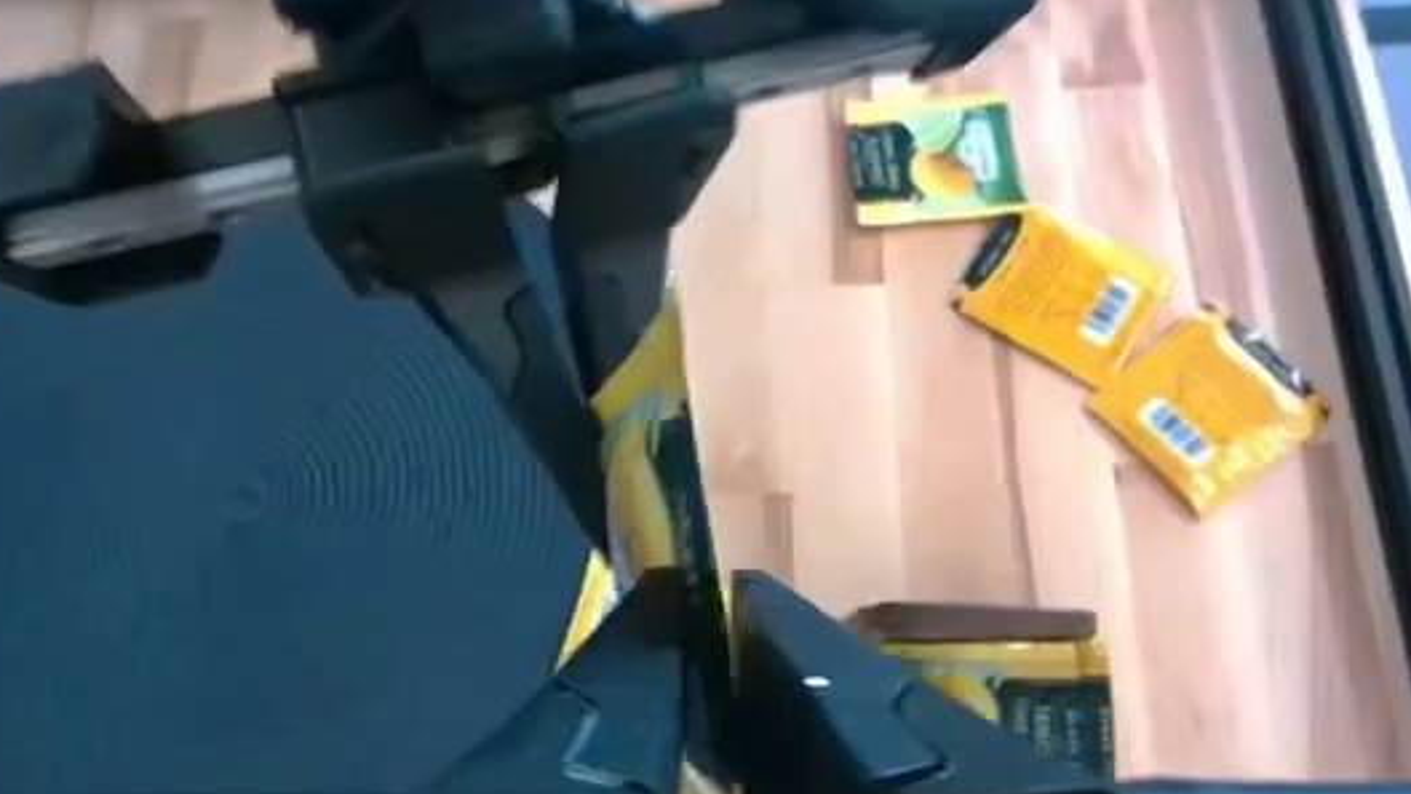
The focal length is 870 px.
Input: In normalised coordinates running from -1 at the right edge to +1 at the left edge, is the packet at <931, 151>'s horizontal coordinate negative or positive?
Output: negative
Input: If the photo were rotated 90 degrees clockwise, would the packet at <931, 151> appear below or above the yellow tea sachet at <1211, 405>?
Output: above
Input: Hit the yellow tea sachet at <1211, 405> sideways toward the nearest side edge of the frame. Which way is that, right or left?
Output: right
